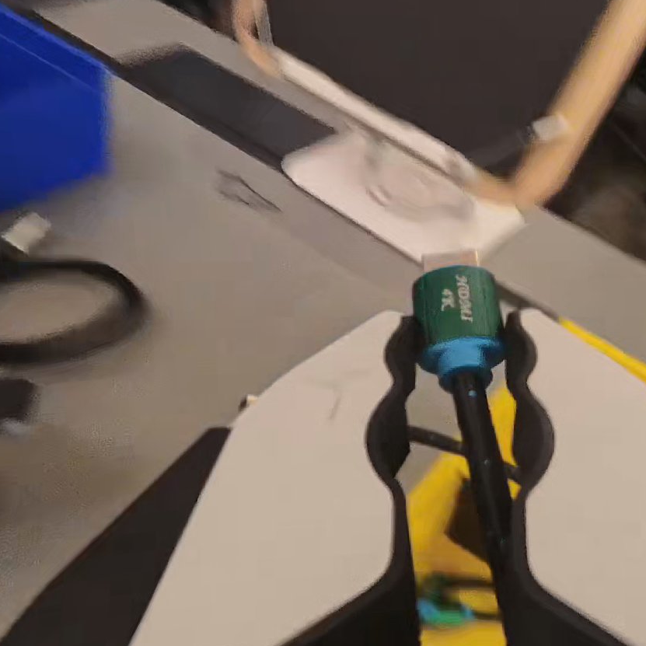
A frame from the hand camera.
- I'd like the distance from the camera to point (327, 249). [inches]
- Depth: 24.3 in.
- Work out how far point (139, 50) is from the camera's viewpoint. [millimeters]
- The depth is 851 mm.
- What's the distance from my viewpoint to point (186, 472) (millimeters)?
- 91 mm from the camera.
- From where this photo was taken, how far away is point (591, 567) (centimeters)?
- Depth: 6.5 cm.
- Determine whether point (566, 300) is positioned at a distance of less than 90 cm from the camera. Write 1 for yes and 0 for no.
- 1
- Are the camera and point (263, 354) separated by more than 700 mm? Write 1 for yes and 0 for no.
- 0
